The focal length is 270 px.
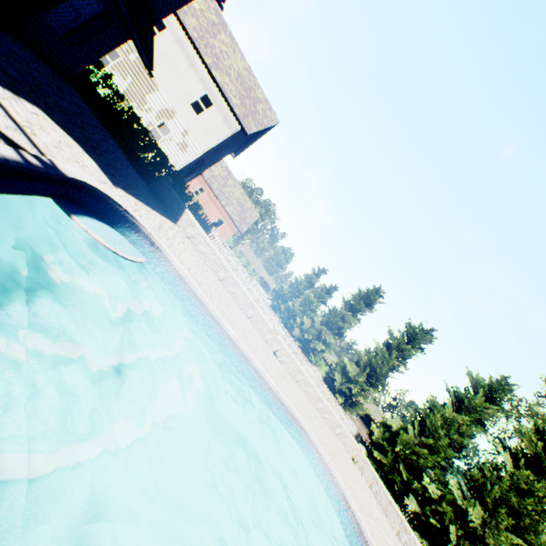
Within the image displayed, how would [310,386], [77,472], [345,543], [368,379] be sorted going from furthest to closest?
[368,379]
[310,386]
[345,543]
[77,472]

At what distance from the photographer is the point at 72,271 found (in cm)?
546

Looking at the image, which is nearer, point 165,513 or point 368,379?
point 165,513

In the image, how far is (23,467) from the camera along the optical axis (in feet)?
12.0

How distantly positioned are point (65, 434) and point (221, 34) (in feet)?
88.2

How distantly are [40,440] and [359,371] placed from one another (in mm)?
24013

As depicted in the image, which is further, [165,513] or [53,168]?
[165,513]

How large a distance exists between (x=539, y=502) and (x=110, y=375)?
66.2ft

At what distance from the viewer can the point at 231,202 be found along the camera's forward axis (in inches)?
1633

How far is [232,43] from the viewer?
2222cm

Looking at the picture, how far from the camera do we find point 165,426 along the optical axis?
7.17m

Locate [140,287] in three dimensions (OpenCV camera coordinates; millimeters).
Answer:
(-3464, 390, 7129)

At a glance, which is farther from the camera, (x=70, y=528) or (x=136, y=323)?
(x=136, y=323)

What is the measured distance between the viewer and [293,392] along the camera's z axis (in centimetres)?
1262

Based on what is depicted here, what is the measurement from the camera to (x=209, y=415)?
940 cm

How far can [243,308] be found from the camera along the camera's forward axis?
1402 centimetres

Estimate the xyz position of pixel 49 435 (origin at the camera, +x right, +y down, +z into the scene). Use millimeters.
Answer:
(-3435, 2502, 4203)

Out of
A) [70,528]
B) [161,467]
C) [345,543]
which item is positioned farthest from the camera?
[345,543]

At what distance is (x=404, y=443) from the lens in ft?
60.3

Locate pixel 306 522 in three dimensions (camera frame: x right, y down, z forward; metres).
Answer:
(1.17, 8.63, 9.45)

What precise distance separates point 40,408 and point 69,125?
21.4ft

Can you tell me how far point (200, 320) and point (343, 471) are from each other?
9303 millimetres

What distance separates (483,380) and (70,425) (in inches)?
947
